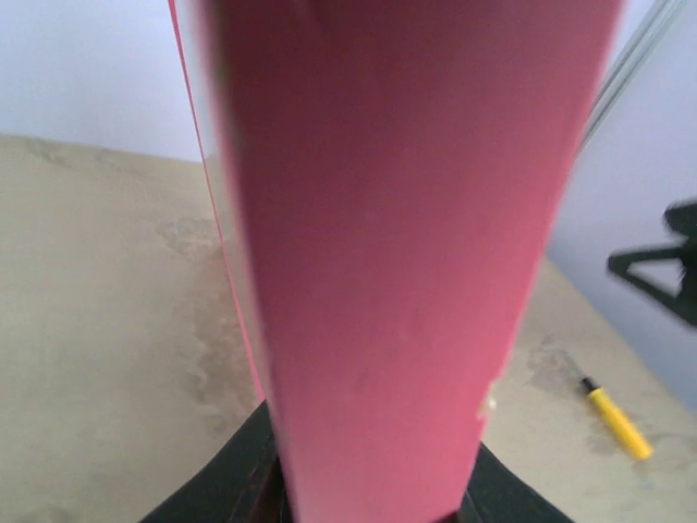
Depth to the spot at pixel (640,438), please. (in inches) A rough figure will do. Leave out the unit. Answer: 19
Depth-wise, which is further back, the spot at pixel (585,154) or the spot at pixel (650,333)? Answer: spot at pixel (585,154)
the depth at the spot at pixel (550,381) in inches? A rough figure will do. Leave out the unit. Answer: 20
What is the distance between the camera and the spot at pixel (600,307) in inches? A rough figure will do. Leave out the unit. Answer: 29
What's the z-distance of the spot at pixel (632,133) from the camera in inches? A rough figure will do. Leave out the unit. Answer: 28
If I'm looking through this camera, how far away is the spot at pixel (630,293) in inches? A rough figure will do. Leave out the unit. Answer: 28
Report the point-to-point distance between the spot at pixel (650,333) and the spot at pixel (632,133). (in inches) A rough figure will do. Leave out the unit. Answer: 13
